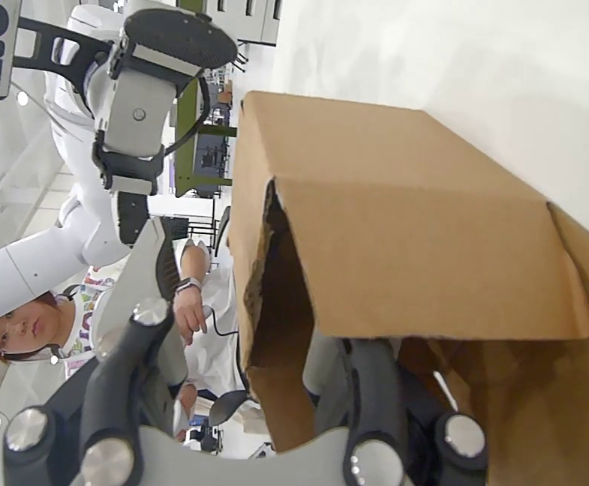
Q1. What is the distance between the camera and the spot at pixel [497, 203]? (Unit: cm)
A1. 9.3 cm

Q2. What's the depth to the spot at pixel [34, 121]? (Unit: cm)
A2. 464.7 cm

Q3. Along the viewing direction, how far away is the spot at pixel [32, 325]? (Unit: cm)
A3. 74.9 cm

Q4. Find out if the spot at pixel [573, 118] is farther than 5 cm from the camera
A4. yes

